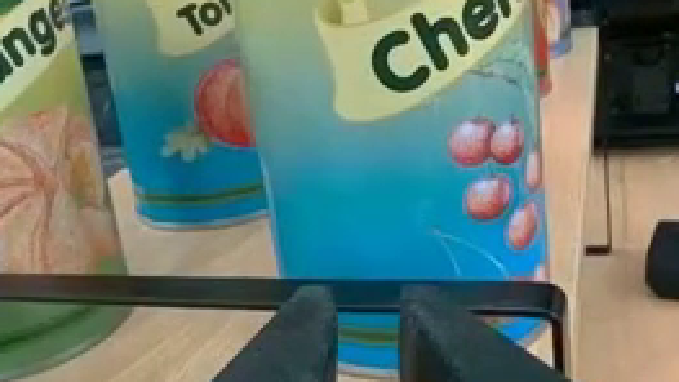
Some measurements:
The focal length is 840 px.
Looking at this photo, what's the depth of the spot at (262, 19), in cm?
~16.9 centimeters

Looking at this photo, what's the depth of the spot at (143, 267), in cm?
~26.2 centimeters

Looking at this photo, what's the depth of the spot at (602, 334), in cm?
~46.9 centimeters

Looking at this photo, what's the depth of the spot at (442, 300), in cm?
~10.3 centimeters

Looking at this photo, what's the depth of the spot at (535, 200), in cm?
~18.8 centimeters

